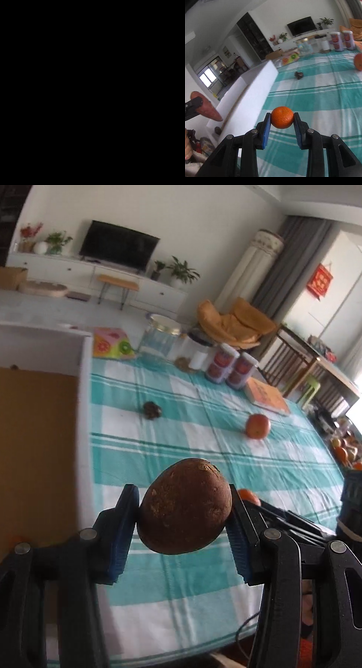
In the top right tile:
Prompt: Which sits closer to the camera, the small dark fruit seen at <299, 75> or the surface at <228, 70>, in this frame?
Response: small dark fruit seen at <299, 75>

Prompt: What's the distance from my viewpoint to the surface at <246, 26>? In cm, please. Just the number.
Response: 254.7

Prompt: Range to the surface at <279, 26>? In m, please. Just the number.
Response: 2.306

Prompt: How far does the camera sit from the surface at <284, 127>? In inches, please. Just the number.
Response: 3.7

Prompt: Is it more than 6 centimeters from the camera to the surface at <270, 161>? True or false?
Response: true

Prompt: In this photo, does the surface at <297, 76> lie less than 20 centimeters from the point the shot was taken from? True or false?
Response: false

